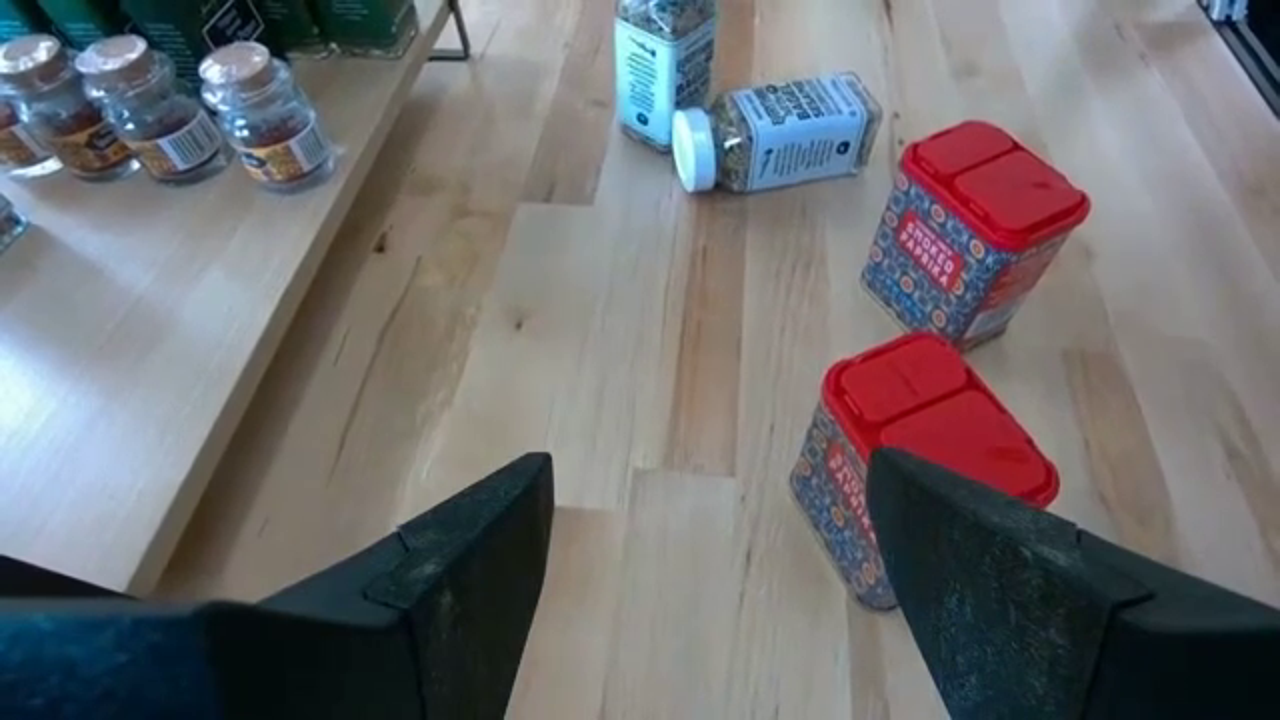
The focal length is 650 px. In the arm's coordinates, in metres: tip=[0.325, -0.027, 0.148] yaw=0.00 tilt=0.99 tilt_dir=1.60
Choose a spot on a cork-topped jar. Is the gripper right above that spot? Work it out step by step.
Cork-topped jar: at (43, 89)
Spot straight below the gripper: (689, 677)
Offset right in the image: about -0.289 m
Offset up in the image: about 0.228 m
Image right, in the arm's axes = (cos(yaw), sin(yaw)) = (cos(0.00), sin(0.00)) = (1.000, 0.000)
Image up, in the arm's axes = (-sin(yaw), cos(yaw)) = (0.000, 1.000)
Move = offset right * image right + offset up * image up = -0.289 * (1.000, 0.000) + 0.228 * (0.000, 1.000) = (-0.289, 0.228) m
Target = tip + move = (0.325, -0.027) + (-0.289, 0.228) = (0.036, 0.201) m
Distance to move = sqrt((-0.289)^2 + 0.228^2) = 0.368 m
Lined up (within 0.02 m)? 0.368 >= 0.02, so no
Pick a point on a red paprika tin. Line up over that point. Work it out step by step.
Red paprika tin: at (985, 211)
Spot straight below the gripper: (689, 677)
Offset right in the image: about 0.118 m
Offset up in the image: about 0.146 m
Image right, in the arm's axes = (cos(yaw), sin(yaw)) = (cos(0.00), sin(0.00)) = (1.000, 0.000)
Image up, in the arm's axes = (-sin(yaw), cos(yaw)) = (0.000, 1.000)
Move = offset right * image right + offset up * image up = 0.118 * (1.000, 0.000) + 0.146 * (0.000, 1.000) = (0.118, 0.146) m
Target = tip + move = (0.325, -0.027) + (0.118, 0.146) = (0.443, 0.119) m
Distance to move = sqrt(0.118^2 + 0.146^2) = 0.188 m
Lined up already (within 0.02 m)? 0.188 >= 0.02, so no
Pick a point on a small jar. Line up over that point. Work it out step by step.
Small jar: at (269, 121)
Spot straight below the gripper: (689, 677)
Offset right in the image: about -0.184 m
Offset up in the image: about 0.214 m
Image right, in the arm's axes = (cos(yaw), sin(yaw)) = (cos(0.00), sin(0.00)) = (1.000, 0.000)
Image up, in the arm's axes = (-sin(yaw), cos(yaw)) = (0.000, 1.000)
Move = offset right * image right + offset up * image up = -0.184 * (1.000, 0.000) + 0.214 * (0.000, 1.000) = (-0.184, 0.214) m
Target = tip + move = (0.325, -0.027) + (-0.184, 0.214) = (0.141, 0.187) m
Distance to move = sqrt((-0.184)^2 + 0.214^2) = 0.282 m
Lined up already (within 0.02 m)? 0.282 >= 0.02, so no
